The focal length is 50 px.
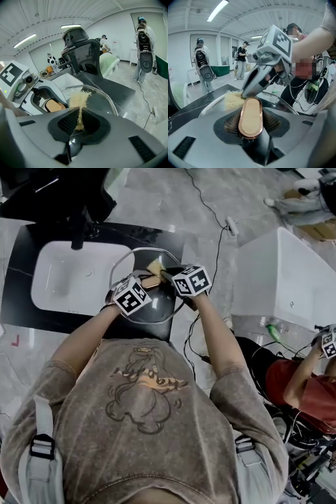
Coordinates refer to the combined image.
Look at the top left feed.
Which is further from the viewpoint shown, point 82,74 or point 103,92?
point 82,74

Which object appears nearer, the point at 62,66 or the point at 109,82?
the point at 109,82

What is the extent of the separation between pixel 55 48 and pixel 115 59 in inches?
163.16

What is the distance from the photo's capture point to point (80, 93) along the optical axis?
134 mm

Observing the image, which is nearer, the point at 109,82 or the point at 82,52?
the point at 109,82

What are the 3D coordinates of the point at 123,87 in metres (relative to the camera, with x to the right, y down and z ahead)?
(0.163, 0.017, 0.175)

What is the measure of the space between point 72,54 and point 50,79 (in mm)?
459

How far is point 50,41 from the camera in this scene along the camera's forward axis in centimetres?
242.2

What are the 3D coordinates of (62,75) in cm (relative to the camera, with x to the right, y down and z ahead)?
(-25.3, -9.7, 55.3)

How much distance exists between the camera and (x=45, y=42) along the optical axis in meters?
2.282

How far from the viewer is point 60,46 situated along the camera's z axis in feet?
10.072

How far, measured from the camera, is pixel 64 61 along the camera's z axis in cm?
336.3

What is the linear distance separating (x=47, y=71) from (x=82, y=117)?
3.926m

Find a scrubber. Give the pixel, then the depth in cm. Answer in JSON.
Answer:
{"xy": [79, 98], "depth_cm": 12.7}

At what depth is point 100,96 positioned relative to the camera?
0.571 feet

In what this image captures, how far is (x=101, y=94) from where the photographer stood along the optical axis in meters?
0.178

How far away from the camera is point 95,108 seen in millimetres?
149

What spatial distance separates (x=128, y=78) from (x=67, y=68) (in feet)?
5.448
